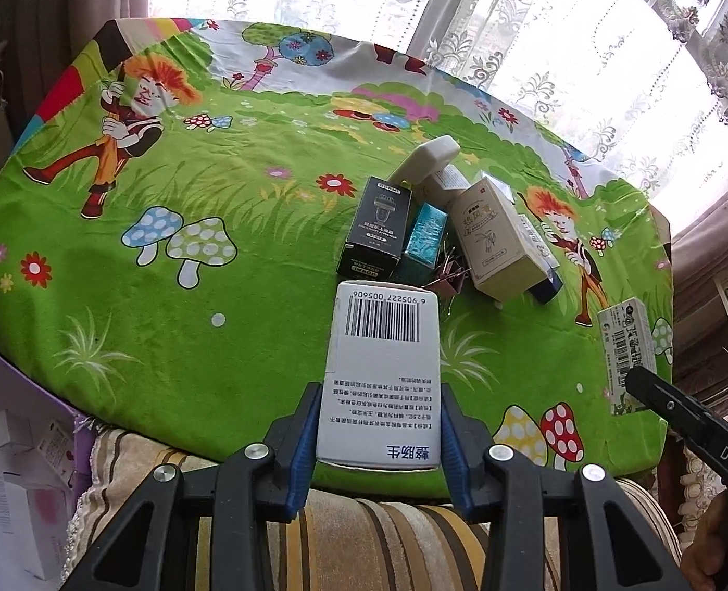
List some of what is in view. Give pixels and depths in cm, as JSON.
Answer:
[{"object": "barcode", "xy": [382, 319], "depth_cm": 11.1}, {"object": "striped cushion", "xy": [382, 544], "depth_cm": 11.5}, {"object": "green cartoon tablecloth", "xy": [173, 311], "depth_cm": 18.9}]

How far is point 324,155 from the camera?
0.323m

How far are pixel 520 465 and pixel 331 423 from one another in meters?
0.057

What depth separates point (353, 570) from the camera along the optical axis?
0.323 ft

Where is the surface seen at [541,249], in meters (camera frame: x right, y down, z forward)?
(0.198, -0.053, 0.318)

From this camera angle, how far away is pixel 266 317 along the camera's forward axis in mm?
207

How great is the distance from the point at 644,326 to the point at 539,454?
5.08 inches

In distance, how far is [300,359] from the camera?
0.656ft

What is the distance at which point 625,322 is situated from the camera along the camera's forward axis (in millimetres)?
156

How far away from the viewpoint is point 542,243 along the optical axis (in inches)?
12.85

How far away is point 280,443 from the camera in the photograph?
0.253ft

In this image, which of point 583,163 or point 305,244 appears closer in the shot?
point 305,244

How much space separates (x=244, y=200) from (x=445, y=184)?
0.182 m

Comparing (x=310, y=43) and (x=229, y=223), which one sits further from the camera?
(x=310, y=43)

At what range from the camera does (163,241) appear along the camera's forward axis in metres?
0.212

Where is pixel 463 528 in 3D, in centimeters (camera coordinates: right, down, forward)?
(5.3, 12.6, 13.5)

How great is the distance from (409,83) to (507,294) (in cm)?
43.0

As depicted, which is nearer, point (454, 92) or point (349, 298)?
point (349, 298)
